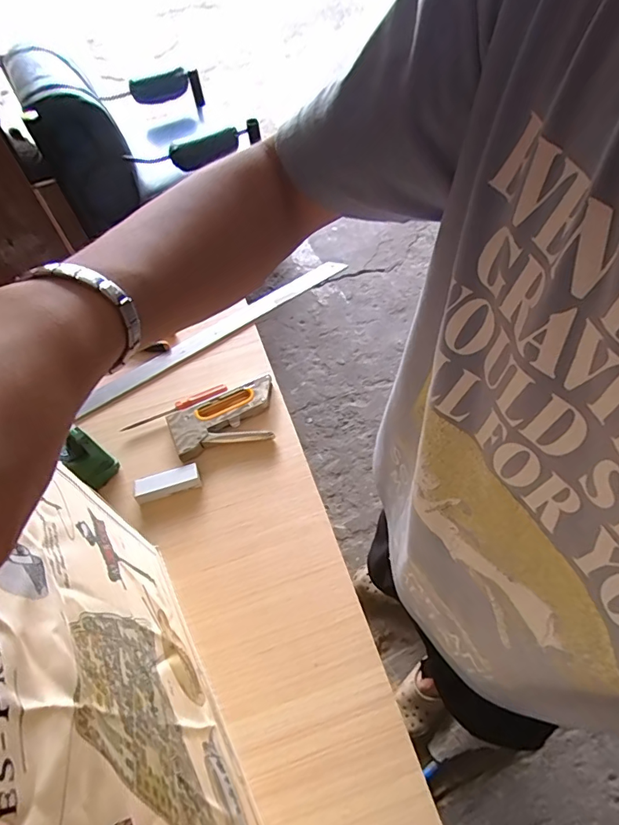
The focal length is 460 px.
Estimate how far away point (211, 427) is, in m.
0.691
